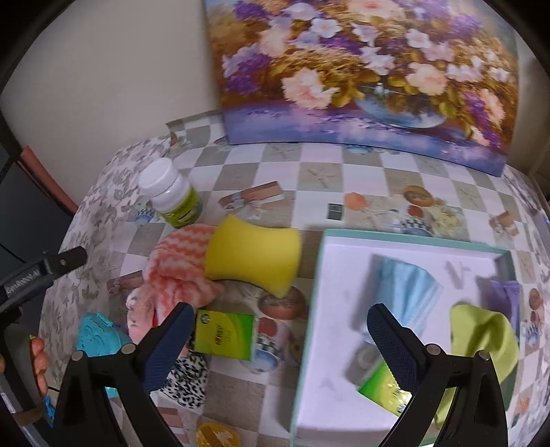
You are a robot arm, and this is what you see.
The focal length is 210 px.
To get the painting sliding away from the sponge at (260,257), which side of it do I hit, left or right, camera view? Left.
Suppose another picture is butted against this photo's left edge. Is the painting nearer that shared border than the opposite edge? No.
If a grasp were aimed at the exact centre of this view, on which side of the gripper would the towel at (174,278) be, left or right? Left.
